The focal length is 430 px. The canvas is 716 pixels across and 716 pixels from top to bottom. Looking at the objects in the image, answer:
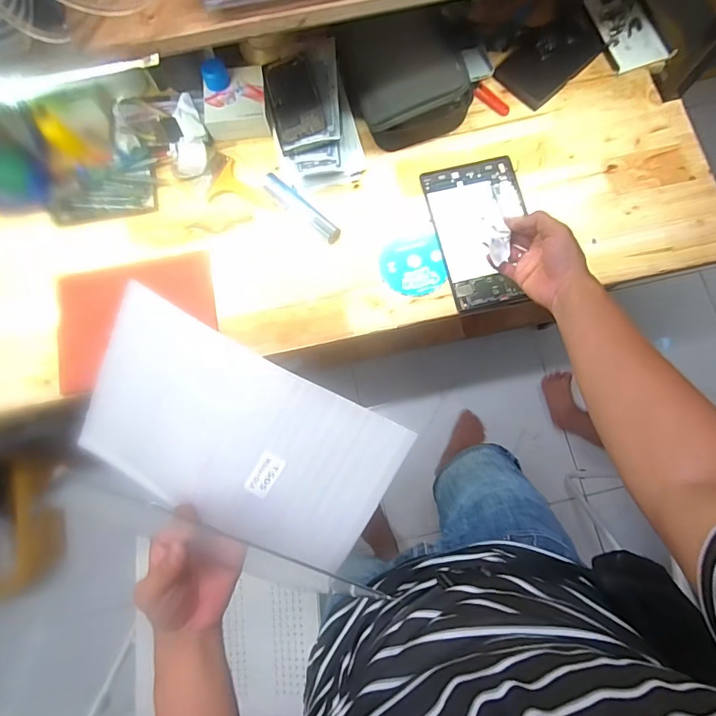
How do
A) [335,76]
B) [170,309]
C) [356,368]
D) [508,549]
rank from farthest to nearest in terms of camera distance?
[356,368], [335,76], [508,549], [170,309]

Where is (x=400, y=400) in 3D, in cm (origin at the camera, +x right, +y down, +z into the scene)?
(13.0, 12.8, 129.8)

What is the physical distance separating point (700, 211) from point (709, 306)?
2.781 ft

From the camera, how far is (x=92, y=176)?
677 millimetres

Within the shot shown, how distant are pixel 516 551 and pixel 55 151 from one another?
900 millimetres

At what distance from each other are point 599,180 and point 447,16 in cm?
35.6

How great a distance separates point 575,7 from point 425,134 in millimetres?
349

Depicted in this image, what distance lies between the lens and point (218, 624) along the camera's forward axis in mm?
384

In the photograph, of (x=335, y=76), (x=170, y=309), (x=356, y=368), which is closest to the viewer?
(x=170, y=309)

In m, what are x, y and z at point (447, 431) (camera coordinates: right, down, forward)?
(0.271, 0.223, 1.295)

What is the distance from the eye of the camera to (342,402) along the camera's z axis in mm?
348

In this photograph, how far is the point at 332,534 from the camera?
0.37m

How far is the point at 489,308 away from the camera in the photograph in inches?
26.65

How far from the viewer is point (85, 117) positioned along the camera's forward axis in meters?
0.71

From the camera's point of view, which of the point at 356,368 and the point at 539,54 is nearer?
the point at 539,54

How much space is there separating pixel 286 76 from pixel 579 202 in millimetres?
510

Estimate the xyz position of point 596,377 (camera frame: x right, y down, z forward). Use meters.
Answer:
(0.229, 0.018, 0.410)

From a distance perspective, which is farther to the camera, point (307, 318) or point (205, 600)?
point (307, 318)

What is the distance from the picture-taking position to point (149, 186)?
0.70 metres

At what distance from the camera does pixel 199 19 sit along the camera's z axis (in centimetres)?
42.9

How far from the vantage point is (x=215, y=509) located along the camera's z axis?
365 mm

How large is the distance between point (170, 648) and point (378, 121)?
69.7 cm

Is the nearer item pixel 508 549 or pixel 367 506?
pixel 367 506
